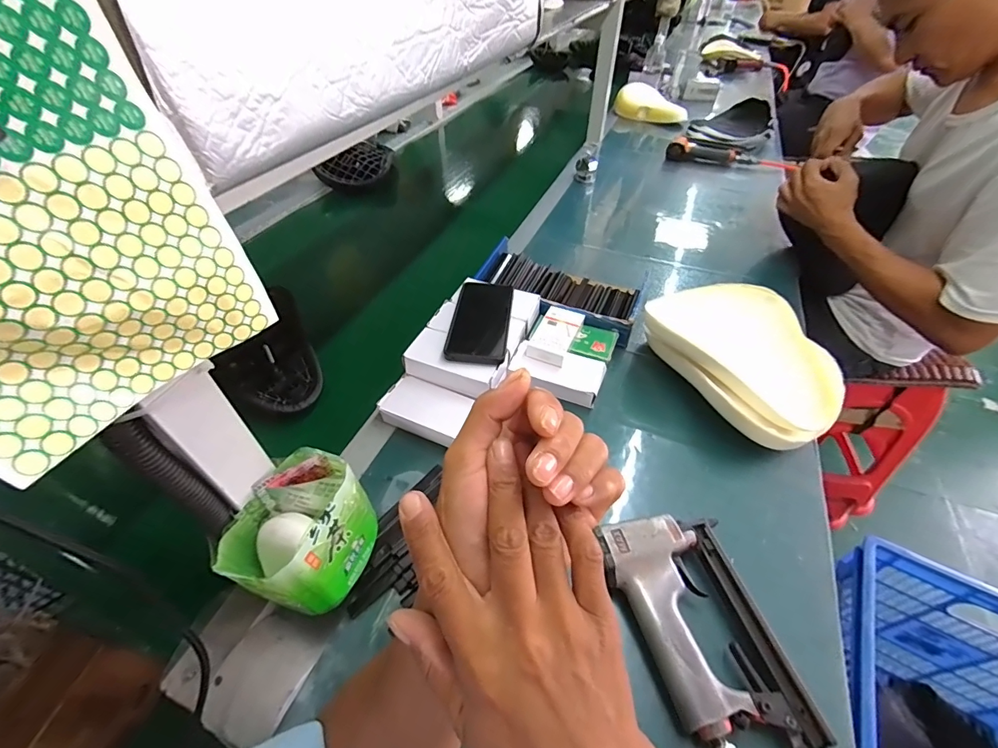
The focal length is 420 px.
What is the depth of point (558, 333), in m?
0.596
